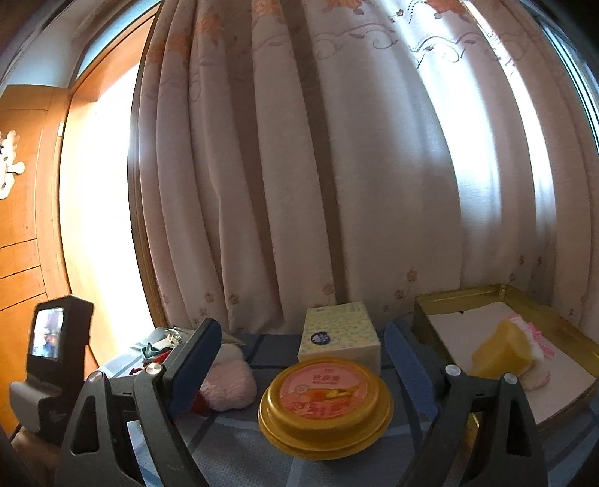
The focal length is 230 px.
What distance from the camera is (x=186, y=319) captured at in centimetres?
41.8

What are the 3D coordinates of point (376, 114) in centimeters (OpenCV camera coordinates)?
(10.9, -21.2, 27.9)

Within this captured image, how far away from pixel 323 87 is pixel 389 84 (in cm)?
10.6

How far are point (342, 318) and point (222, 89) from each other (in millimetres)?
407

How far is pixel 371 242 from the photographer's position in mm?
336

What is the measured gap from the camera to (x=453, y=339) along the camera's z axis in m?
0.26

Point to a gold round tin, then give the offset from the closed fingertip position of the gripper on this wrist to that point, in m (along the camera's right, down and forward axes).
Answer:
(325,400), offset (0.018, 0.079, 0.032)

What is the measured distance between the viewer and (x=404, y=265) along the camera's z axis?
0.34 metres

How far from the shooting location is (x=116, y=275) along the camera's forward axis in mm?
775

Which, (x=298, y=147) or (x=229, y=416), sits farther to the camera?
(x=298, y=147)

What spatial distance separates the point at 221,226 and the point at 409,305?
1.070ft

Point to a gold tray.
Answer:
(561,329)

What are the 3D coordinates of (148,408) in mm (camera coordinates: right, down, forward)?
(-44, 44, 45)

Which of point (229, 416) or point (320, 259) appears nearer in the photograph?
point (229, 416)

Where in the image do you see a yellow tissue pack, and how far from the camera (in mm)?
(340, 337), 257 mm

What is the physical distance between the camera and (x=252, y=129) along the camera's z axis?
31.8 cm

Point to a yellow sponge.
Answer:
[501,352]

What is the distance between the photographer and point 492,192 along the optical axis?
0.28 meters

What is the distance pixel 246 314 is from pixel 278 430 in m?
0.26

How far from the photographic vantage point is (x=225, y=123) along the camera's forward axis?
0.996ft

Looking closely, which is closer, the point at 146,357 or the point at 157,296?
the point at 146,357
